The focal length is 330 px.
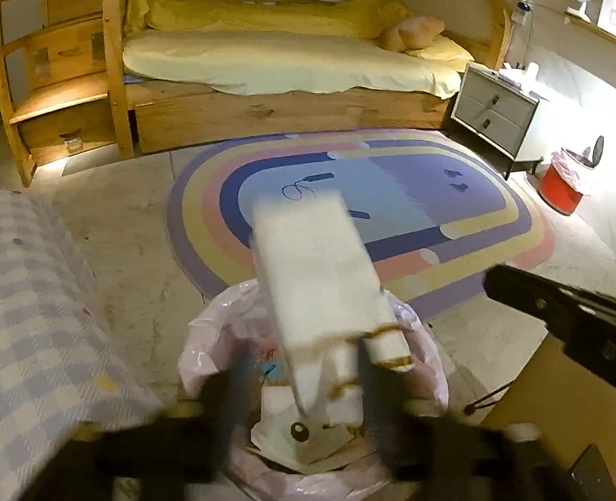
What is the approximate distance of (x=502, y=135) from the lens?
4.245ft

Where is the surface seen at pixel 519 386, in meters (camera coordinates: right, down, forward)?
(0.247, 0.154, 0.303)

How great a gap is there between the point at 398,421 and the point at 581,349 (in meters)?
0.077

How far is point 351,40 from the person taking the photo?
5.569 feet

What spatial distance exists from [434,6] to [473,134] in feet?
3.675

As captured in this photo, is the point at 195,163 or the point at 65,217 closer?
the point at 65,217

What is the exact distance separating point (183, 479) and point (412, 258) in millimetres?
878

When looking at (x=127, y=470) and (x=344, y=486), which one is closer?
(x=127, y=470)

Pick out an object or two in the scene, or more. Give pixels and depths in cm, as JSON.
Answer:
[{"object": "long white box", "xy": [314, 270], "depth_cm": 14.1}, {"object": "pink plastic liner", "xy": [217, 334], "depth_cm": 33.7}, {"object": "wooden bunk bed", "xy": [277, 55], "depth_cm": 106.6}, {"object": "red bin", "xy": [560, 185], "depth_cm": 120.1}, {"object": "rainbow rug", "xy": [412, 205], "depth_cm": 105.3}, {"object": "nightstand", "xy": [492, 112], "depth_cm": 130.1}]

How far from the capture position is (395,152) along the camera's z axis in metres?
1.324

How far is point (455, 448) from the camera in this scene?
0.197ft

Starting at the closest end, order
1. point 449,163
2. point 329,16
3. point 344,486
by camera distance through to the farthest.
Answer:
point 344,486 < point 449,163 < point 329,16

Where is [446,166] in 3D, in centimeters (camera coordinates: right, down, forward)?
(60.2, -36.7, 131.8)

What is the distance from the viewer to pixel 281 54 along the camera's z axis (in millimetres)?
1079

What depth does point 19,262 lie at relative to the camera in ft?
0.628

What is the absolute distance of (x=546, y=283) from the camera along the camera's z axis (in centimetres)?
12.6

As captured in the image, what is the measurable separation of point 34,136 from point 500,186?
198.4cm

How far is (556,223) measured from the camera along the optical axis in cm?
117.9
